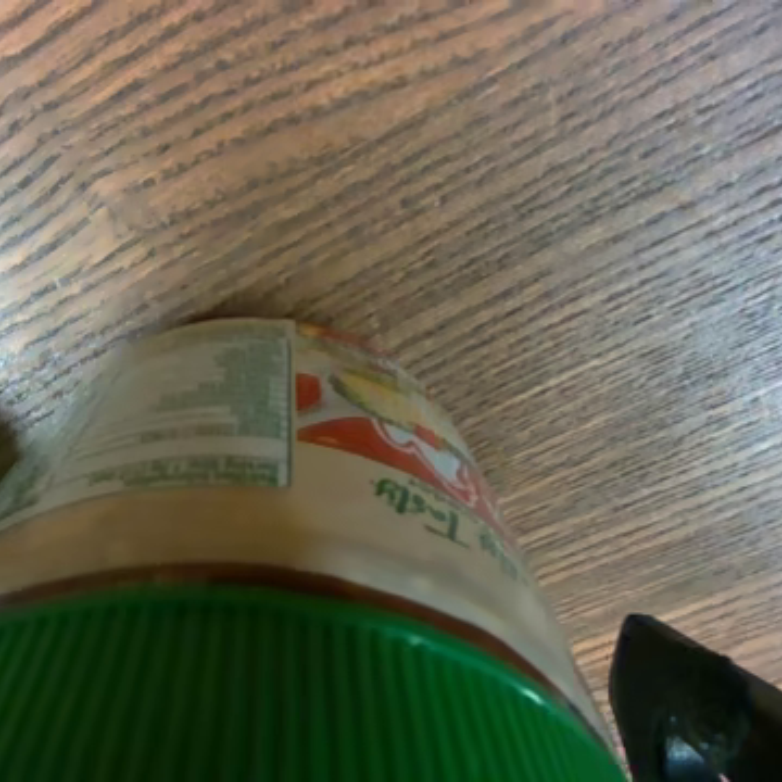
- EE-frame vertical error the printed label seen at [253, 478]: Up: 0.037 metres
